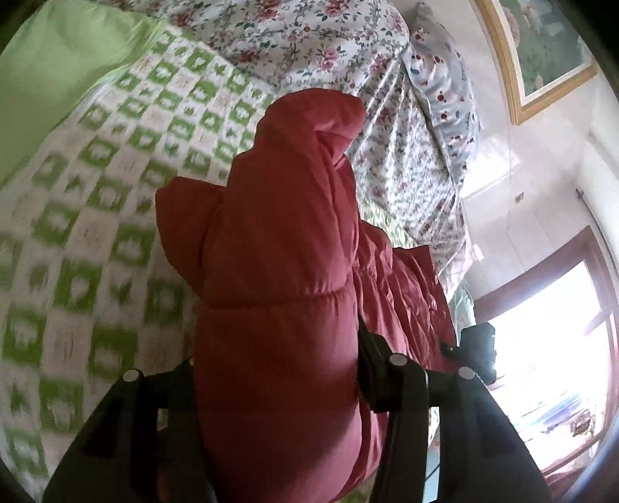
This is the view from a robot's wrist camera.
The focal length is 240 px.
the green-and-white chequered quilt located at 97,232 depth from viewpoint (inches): 6.0
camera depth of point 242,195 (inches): 3.6
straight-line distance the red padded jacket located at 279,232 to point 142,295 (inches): 6.3
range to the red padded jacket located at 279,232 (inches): 3.2
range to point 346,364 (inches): 3.1
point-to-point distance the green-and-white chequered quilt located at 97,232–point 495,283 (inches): 88.7
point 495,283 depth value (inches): 57.6
